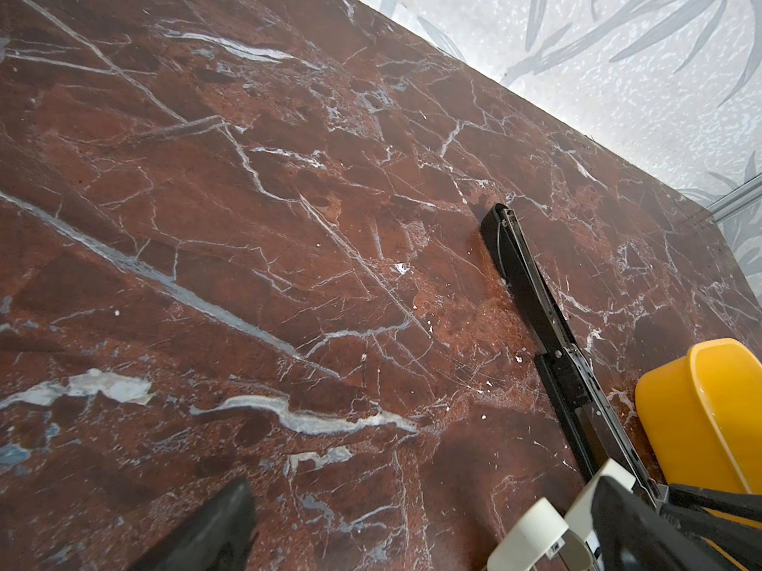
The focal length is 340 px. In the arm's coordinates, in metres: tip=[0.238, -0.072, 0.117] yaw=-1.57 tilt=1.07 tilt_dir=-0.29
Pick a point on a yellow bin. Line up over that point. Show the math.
Yellow bin: at (719, 441)
Where the gripper would land: (321, 510)
Offset right in the image ~ 0.286 m
Offset up in the image ~ 0.042 m
Image right, in the arm's axes = (cos(yaw), sin(yaw)) = (cos(-1.57), sin(-1.57)) = (0.001, -1.000)
Image up, in the arm's axes = (-sin(yaw), cos(yaw)) = (1.000, 0.001)
Move = offset right * image right + offset up * image up = 0.286 * (0.001, -1.000) + 0.042 * (1.000, 0.001) = (0.042, -0.286) m
New position = tip + move = (0.238, -0.072) + (0.042, -0.286) = (0.280, -0.358) m
Length of the move = sqrt(0.042**2 + (-0.286)**2) = 0.289 m
Already lined up (within 0.02 m)? 0.289 >= 0.02, so no
